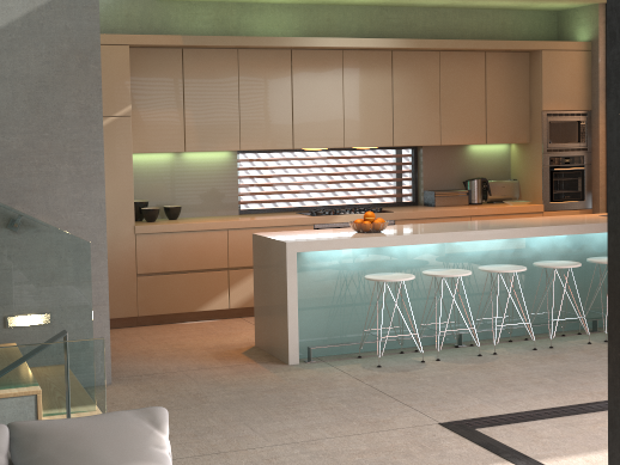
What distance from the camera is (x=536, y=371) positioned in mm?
7358

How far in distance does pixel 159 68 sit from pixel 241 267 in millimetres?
1943

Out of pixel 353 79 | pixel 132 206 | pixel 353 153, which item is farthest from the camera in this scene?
pixel 353 153

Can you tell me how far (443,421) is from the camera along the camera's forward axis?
20.2ft

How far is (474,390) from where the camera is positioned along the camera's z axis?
6863 mm

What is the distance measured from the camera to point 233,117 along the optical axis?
978cm

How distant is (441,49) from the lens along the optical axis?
10.4 m

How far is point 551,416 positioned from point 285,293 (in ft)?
7.45

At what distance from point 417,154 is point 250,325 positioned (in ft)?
9.45

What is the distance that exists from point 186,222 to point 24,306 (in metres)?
3.83

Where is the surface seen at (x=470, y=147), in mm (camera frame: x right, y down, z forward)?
(1704, -901, 11139)

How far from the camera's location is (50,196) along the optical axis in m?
7.03

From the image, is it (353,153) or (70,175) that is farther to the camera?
(353,153)

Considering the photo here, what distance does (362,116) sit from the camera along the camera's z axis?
403 inches

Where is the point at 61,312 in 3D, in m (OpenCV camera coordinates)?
(-1.35, 0.43, 5.80)

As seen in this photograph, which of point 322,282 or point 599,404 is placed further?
point 322,282

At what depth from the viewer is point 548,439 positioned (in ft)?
19.1

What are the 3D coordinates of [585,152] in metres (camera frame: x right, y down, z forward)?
(2.87, -0.84, 10.95)

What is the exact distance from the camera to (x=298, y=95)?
998cm

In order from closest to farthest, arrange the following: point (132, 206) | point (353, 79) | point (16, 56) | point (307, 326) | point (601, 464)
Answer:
1. point (601, 464)
2. point (16, 56)
3. point (307, 326)
4. point (132, 206)
5. point (353, 79)

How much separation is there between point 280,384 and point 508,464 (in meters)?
2.17

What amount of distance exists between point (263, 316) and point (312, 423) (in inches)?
83.8

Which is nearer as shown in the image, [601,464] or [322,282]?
[601,464]
